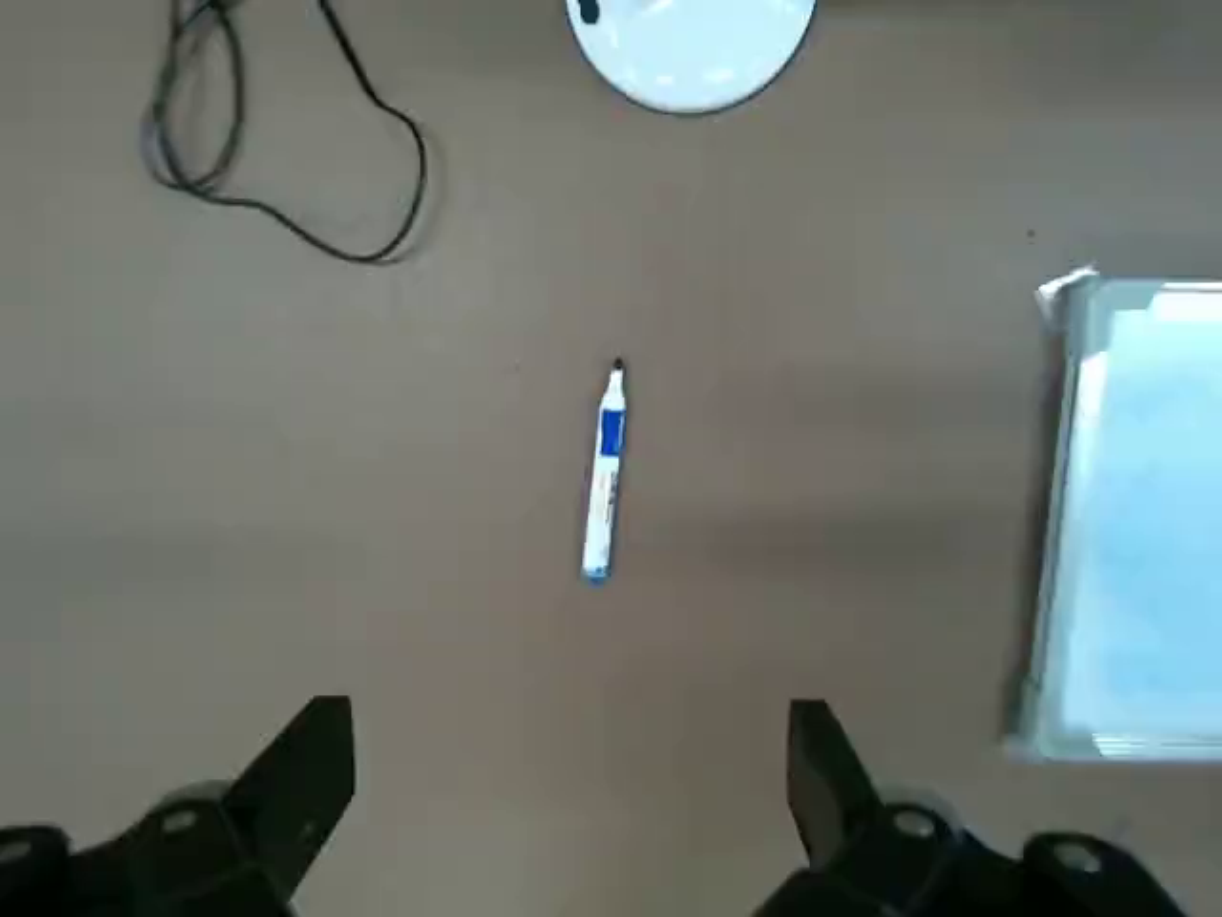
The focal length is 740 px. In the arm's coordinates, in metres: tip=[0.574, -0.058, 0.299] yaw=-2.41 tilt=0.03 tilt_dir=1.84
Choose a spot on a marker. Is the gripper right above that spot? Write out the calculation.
Marker: at (613, 409)
Where the gripper would land: (614, 480)
Offset right in the picture: about 0.000 m
Offset up in the picture: about 0.042 m
Picture right, in the arm's axes = (cos(yaw), sin(yaw)) = (cos(-2.41), sin(-2.41)) = (-0.744, -0.668)
Picture up, in the arm's axes = (-sin(yaw), cos(yaw)) = (0.668, -0.744)
Move = offset right * picture right + offset up * picture up = 0.000 * (-0.744, -0.668) + 0.042 * (0.668, -0.744) = (0.028, -0.031) m
Goal = tip + move = (0.574, -0.058) + (0.028, -0.031) = (0.602, -0.089) m
Distance to move = sqrt(0.028^2 + (-0.031)^2) = 0.042 m
Lined up (within 0.02 m)? 0.042 >= 0.02, so no
